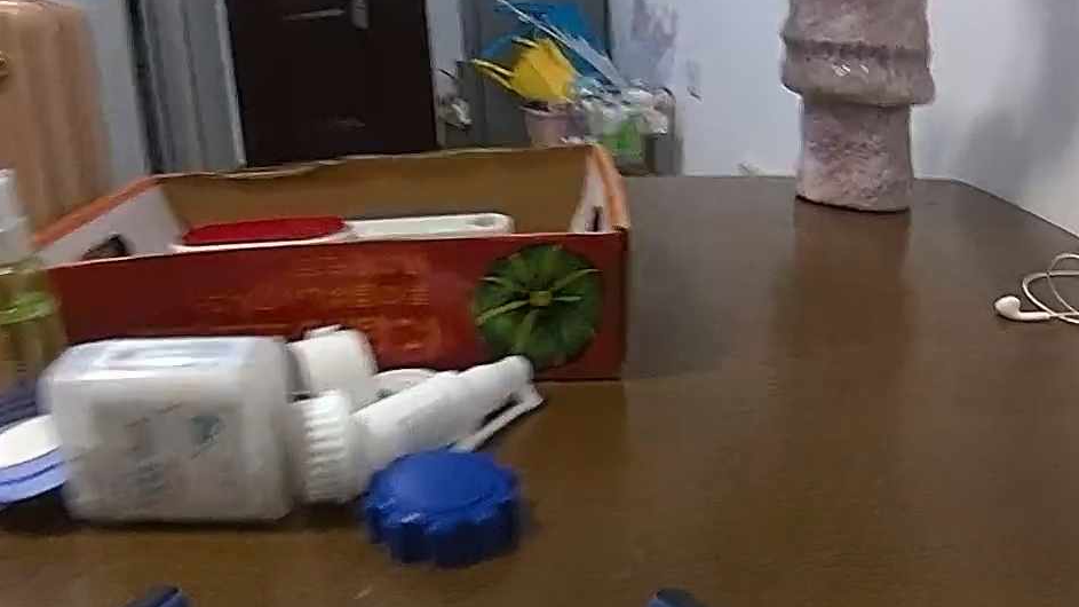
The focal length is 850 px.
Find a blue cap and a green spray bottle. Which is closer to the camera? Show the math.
Blue cap: at (444, 507), depth ≈ 26.9 cm
Green spray bottle: at (15, 284), depth ≈ 34.2 cm
Compare the depths: 26.9 < 34.2
Answer: blue cap
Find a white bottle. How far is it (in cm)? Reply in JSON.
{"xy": [169, 433], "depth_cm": 27.8}
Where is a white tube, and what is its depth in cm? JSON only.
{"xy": [455, 399], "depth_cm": 32.4}
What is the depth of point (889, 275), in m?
0.482
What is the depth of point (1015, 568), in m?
0.227
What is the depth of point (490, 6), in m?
2.868
